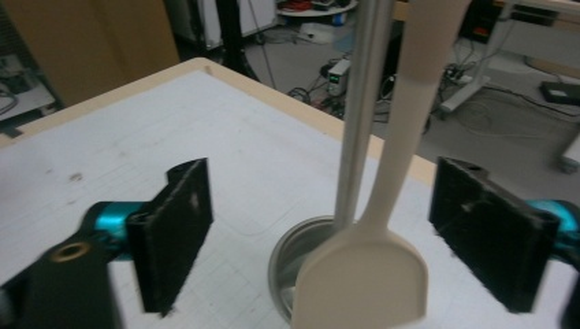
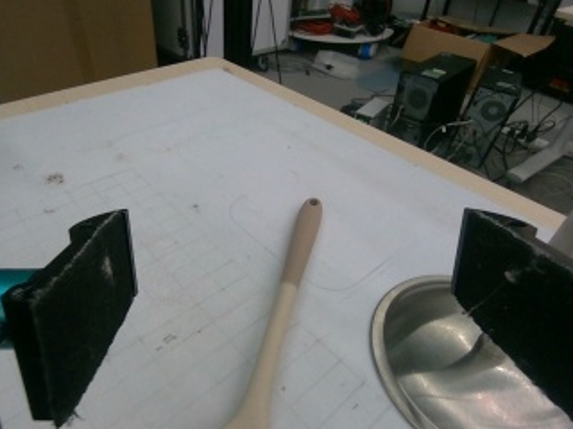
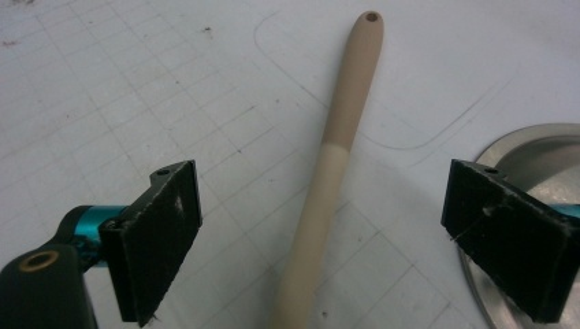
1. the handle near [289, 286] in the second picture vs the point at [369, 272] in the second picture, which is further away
the point at [369, 272] in the second picture
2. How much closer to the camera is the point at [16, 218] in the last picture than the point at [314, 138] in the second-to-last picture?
35.7 centimeters
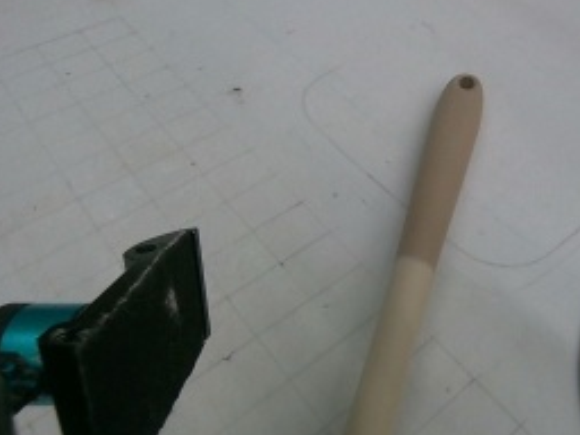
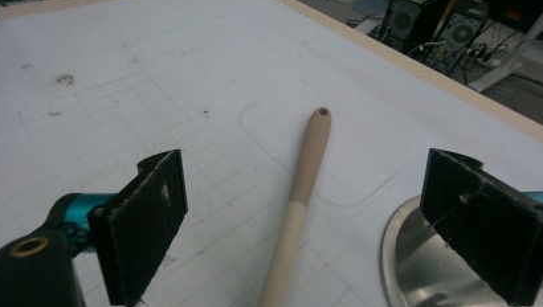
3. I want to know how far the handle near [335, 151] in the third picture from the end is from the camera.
about 14.1 centimeters
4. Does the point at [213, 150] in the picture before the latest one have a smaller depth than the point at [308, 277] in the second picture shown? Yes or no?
yes
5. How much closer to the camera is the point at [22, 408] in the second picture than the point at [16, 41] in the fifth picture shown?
12.6 centimeters
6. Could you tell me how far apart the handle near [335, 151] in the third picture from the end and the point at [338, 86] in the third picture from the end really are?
about 4.5 centimeters
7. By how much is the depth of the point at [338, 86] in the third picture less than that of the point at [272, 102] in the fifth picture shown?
13.4 centimeters
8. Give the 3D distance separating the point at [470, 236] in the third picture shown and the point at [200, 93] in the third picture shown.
about 15.7 centimeters
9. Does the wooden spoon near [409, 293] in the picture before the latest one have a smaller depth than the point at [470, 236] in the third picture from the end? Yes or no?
no
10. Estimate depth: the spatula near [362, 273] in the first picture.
about 17.1 centimeters
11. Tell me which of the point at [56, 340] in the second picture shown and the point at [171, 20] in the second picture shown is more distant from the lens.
the point at [171, 20] in the second picture shown
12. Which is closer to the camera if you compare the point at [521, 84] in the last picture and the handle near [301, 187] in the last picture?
the handle near [301, 187] in the last picture
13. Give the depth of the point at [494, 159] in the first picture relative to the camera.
about 138.2 centimeters
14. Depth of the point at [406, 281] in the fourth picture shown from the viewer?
about 16.2 centimeters
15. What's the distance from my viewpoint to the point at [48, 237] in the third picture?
about 13.8 centimeters
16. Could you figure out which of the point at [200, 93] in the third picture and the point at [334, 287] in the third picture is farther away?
the point at [200, 93] in the third picture
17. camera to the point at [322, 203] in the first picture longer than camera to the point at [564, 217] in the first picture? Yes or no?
yes
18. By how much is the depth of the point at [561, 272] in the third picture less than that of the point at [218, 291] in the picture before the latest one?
12.6 centimeters
